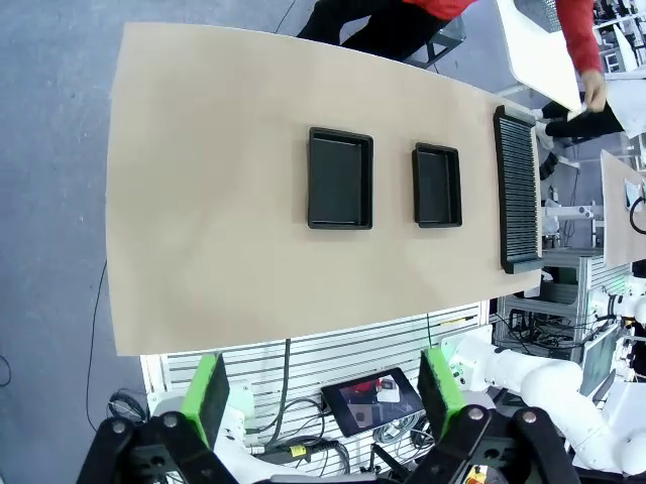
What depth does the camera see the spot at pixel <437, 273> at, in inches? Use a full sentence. The spot at pixel <437, 273> lies at roughly 33.1 in from the camera.
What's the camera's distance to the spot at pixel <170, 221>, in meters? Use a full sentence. From where the picture was taken, the spot at pixel <170, 221> is about 0.570 m away.
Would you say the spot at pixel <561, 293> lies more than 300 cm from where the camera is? no
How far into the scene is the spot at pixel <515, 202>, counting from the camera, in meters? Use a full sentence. The distance between the lens and the spot at pixel <515, 202> is 0.946 m.
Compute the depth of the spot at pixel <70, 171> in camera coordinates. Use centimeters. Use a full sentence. The spot at pixel <70, 171> sits 115.7 cm from the camera.
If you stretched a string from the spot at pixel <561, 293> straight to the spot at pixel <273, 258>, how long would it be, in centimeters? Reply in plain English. Straight-line distance, the spot at pixel <561, 293> to the spot at pixel <273, 258>: 210.3 cm.
